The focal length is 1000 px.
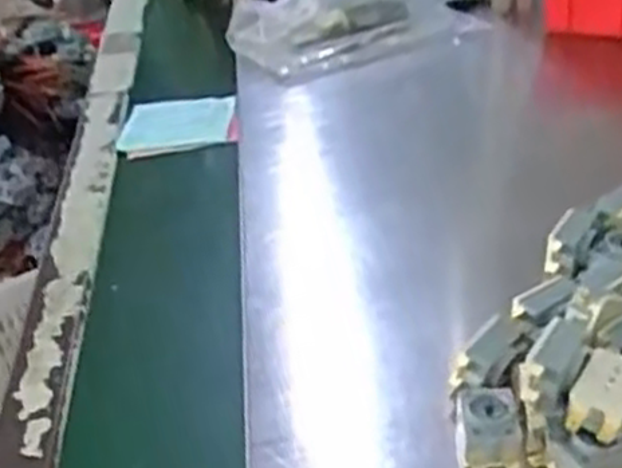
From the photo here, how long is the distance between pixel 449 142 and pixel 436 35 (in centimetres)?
12.9

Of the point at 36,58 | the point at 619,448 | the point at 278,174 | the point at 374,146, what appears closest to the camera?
the point at 619,448

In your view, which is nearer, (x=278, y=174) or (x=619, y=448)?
(x=619, y=448)

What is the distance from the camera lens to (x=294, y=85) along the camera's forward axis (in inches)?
35.27

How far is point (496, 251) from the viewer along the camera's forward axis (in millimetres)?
1111

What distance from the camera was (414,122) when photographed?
102.4cm

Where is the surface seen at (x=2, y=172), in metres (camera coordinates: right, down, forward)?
(-0.453, -0.090, 1.497)

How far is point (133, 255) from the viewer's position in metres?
0.68

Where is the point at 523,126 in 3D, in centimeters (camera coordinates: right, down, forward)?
(22.2, -11.2, 104.6)

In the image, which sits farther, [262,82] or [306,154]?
[262,82]

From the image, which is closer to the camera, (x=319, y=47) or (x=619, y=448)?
(x=619, y=448)

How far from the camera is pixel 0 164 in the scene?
1.50 m

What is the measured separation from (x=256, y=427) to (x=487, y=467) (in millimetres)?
121

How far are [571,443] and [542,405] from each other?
0.071ft

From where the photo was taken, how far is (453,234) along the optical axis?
1103mm

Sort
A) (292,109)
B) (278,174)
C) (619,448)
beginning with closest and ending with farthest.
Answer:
(619,448) < (278,174) < (292,109)

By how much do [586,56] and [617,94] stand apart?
0.05 m

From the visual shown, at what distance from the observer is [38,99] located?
1.48 metres

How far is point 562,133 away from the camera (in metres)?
1.01

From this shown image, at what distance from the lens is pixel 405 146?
3.401 feet

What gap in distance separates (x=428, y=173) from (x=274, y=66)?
224mm

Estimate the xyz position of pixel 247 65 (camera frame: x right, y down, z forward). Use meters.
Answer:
(-0.059, -0.156, 0.941)
